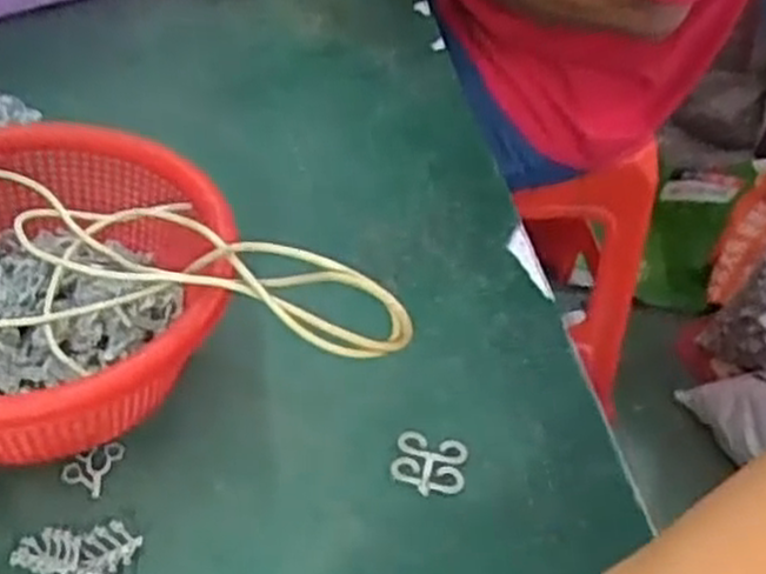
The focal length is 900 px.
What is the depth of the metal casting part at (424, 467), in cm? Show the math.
Opposite edges: (391, 462), (466, 462)
Real size ≈ 4.0 cm
Size in pixels = 466 - 391 = 75 px
Distance from the camera = focal length * real size / size in pixels = 900 * 4.0 / 75 = 48.0 cm
